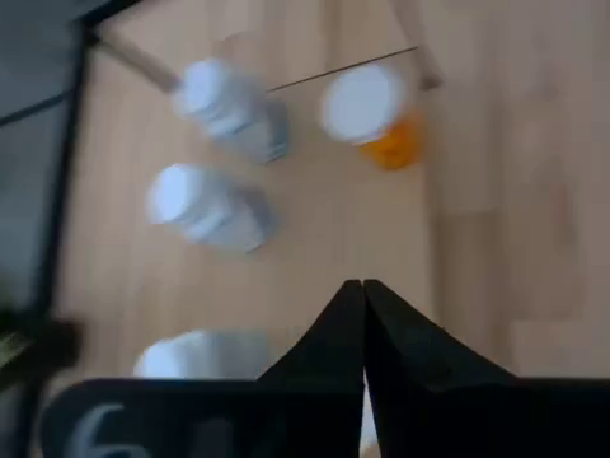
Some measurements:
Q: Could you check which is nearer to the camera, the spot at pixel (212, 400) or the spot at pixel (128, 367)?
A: spot at pixel (212, 400)
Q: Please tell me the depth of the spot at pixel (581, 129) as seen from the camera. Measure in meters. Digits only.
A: 0.275
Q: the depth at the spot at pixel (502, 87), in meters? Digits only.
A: 0.309
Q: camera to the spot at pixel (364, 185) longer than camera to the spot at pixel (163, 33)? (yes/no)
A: no
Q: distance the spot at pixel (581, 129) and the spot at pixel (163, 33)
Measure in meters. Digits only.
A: 0.501
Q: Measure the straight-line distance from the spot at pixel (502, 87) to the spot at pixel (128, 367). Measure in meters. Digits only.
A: 0.450
